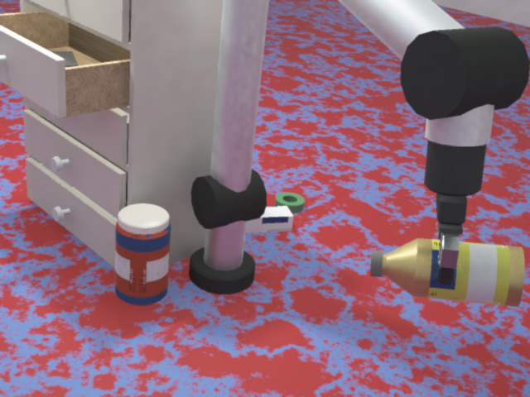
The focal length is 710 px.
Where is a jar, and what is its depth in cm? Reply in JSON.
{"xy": [142, 254], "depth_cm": 111.4}
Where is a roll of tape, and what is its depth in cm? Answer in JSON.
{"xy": [290, 202], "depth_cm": 155.4}
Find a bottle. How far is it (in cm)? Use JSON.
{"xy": [470, 278], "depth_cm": 77.4}
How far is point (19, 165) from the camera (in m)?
1.586
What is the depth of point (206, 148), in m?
1.233
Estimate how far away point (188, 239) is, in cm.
129.2
